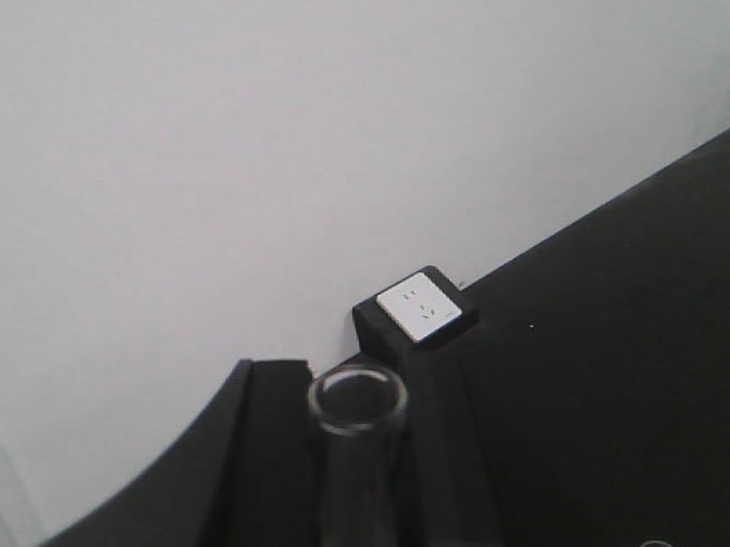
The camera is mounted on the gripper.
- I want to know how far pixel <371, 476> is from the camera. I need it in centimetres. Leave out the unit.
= 10.1
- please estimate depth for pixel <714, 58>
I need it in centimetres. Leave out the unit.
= 132.6
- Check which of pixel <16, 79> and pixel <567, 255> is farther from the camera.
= pixel <567, 255>
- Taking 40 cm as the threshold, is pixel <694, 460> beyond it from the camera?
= Yes
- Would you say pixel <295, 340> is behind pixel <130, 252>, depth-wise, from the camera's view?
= Yes
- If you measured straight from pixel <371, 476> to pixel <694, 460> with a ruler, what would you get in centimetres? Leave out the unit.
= 61.0
